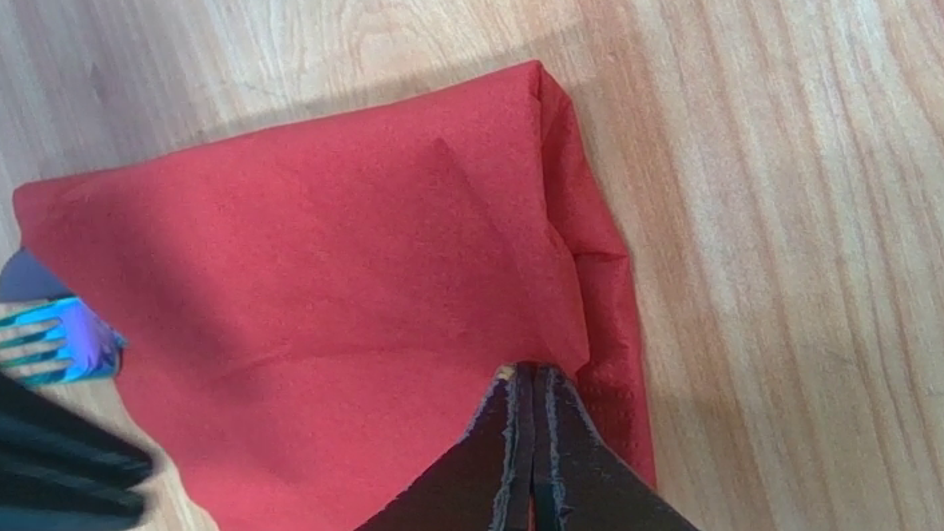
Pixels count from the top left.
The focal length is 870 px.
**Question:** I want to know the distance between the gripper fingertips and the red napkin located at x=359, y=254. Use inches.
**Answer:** Estimated at 1.7 in.

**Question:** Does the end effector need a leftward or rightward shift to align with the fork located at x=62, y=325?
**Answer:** left

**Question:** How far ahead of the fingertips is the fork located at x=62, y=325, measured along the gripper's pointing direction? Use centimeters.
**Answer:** It's 5.6 cm.

